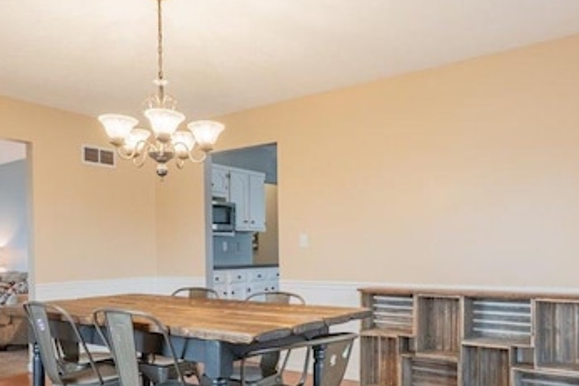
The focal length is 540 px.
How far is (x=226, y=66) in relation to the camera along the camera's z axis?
13.7 feet

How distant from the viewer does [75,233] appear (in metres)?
5.33

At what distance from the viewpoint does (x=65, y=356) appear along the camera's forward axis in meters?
3.25

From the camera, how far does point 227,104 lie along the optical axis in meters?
5.29

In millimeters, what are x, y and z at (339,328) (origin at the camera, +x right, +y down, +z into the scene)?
(443, 1203, 4745)

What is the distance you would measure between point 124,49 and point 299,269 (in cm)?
245

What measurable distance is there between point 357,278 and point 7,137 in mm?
3390

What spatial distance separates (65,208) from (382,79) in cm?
324

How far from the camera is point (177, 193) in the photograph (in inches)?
235

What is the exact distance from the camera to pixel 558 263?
12.2 feet

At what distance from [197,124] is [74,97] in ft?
8.05

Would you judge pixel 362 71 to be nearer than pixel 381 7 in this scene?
No

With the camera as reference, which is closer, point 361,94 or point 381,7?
point 381,7

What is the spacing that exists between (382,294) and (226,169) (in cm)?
331

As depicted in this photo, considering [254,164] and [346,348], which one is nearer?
[346,348]

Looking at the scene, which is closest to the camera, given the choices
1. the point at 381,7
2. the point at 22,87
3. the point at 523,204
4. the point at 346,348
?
the point at 346,348

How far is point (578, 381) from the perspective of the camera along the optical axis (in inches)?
137

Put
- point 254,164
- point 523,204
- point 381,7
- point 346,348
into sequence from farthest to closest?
point 254,164 > point 523,204 > point 381,7 > point 346,348

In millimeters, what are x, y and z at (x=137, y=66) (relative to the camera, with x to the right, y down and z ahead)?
(-1152, -954, 4136)

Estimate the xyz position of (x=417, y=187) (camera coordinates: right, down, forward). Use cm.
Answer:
(103, -3, 436)

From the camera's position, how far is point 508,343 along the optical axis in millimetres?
3577

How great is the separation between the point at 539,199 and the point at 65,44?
341cm

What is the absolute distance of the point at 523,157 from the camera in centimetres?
390
